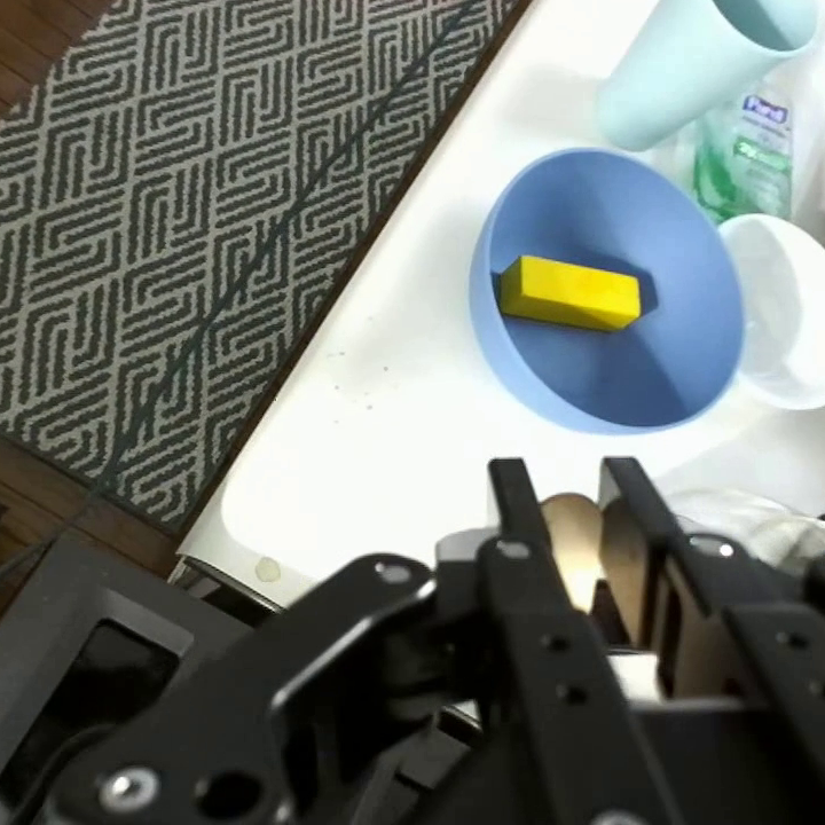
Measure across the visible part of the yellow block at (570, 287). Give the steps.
True size ≈ 3.5 cm
Opposite edges: (564, 324), (575, 266)
Size in the image = sqrt((575 - 564)^2 + (324 - 266)^2) = 59 px
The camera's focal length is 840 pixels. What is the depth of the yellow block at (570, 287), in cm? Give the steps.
Depth = focal length * true size / size in the image = 840 * 3.5 / 59 = 49.8 cm
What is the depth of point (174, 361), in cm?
137.5
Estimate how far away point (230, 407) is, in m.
1.381
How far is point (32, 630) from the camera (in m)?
0.349
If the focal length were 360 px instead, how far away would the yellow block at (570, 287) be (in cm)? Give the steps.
Depth = focal length * true size / size in the image = 360 * 3.5 / 59 = 21.4 cm
